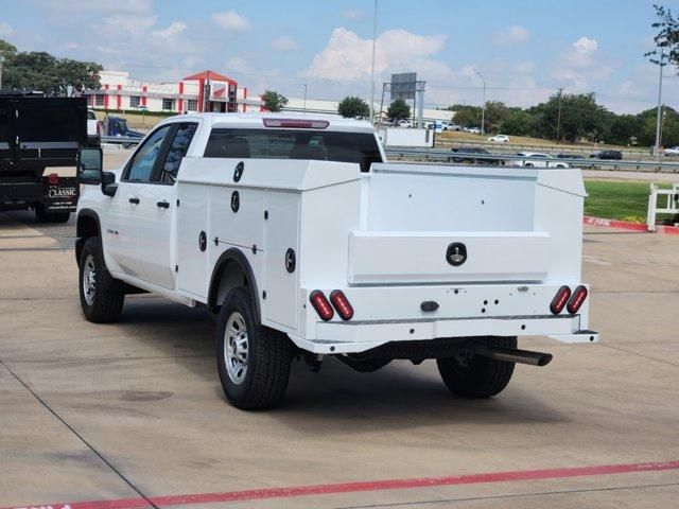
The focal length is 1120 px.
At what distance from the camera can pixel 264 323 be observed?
745 centimetres

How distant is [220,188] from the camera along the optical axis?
8219mm

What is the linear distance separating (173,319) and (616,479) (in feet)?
20.5

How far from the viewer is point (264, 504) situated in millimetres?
5883

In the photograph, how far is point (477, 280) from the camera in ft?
24.7

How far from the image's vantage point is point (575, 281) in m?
7.86

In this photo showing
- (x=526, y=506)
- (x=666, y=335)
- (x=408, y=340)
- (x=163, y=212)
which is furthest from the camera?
(x=666, y=335)

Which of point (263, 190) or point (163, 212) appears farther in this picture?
point (163, 212)

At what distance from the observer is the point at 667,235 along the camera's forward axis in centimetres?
2458

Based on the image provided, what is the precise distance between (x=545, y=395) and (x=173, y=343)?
357 cm

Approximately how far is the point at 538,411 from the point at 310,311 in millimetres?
2374

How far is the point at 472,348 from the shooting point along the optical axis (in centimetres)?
780

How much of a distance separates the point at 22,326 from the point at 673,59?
24.6m

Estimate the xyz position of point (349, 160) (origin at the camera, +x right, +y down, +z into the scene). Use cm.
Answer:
(9, -82, 980)

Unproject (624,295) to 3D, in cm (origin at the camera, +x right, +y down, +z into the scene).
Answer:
(385, 55, 1512)

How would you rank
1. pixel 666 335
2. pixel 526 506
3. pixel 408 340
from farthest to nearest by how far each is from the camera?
pixel 666 335
pixel 408 340
pixel 526 506

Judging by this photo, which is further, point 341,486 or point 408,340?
point 408,340

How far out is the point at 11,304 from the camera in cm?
1241

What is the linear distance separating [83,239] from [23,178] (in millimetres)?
8976

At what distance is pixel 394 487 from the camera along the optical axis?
6.29 meters

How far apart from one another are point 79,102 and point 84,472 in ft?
49.6

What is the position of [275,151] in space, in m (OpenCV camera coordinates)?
(-0.55, -0.89, 9.59)

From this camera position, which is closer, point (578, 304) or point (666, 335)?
point (578, 304)
